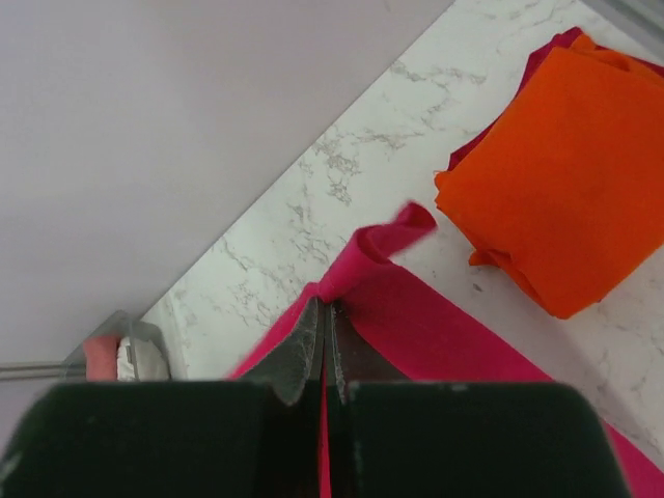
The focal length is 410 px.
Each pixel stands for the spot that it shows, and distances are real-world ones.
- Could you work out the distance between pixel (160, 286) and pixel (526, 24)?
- 0.763 m
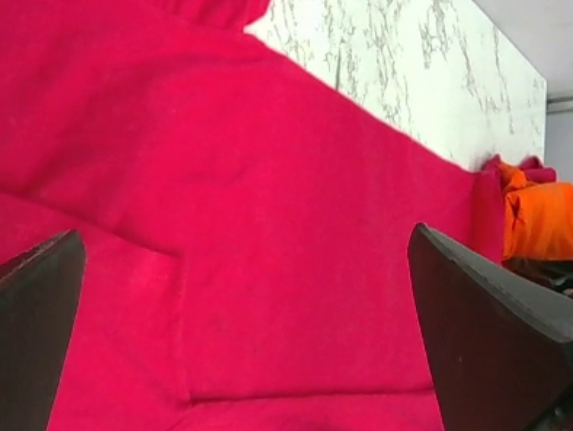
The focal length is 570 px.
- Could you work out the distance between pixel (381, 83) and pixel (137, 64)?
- 0.286 m
